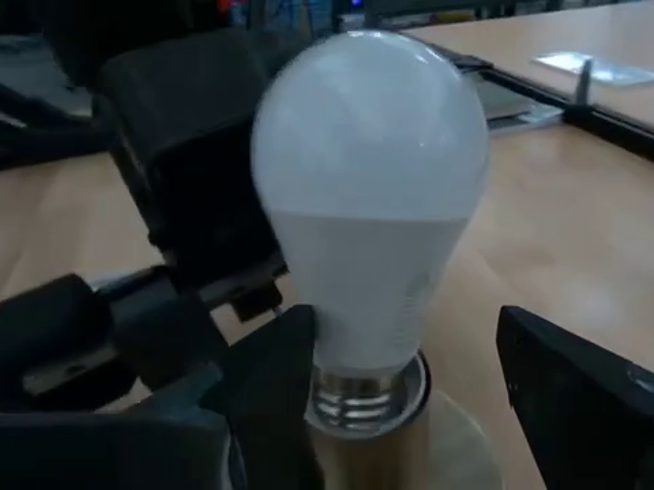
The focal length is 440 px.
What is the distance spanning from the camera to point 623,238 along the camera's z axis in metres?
0.285

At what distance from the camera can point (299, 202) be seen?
8.5 centimetres

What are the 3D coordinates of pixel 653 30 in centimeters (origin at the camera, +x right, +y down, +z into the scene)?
(61.5, -40.5, 78.5)

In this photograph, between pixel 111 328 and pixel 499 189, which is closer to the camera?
pixel 111 328

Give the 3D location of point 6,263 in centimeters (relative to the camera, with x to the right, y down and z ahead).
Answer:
(-22.4, 1.3, 32.8)

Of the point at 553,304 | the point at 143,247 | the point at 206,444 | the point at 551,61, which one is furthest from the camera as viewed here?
the point at 551,61

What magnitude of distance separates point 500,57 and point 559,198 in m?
0.458

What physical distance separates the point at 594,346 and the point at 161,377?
12.3cm

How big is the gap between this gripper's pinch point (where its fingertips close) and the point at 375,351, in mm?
10

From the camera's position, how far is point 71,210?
385 mm

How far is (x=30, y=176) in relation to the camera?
1.479 feet

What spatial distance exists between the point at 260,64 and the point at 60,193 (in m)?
0.356

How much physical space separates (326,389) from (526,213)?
0.845 ft

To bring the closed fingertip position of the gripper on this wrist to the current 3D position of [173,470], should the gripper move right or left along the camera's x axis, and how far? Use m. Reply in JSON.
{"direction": "left", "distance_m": 0.035}

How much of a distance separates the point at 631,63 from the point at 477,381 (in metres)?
0.653

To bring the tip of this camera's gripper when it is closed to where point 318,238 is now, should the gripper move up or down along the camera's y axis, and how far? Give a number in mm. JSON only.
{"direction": "up", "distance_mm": 21}

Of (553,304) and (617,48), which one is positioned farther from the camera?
(617,48)

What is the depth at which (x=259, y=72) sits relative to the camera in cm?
13.0

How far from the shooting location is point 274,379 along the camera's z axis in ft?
0.254

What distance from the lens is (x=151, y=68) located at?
12.5 cm

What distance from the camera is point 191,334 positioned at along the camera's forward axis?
14.2 centimetres

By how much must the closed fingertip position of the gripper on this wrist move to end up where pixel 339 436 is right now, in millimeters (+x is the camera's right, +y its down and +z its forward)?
(-16, 30, 7)

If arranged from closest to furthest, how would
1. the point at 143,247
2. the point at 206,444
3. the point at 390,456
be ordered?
the point at 206,444 < the point at 390,456 < the point at 143,247

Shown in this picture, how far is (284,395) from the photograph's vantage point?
8.3cm

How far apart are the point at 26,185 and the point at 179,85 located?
0.391 meters

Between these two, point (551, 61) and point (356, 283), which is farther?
point (551, 61)

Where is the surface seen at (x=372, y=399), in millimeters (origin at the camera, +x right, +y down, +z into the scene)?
(12, 41, 118)
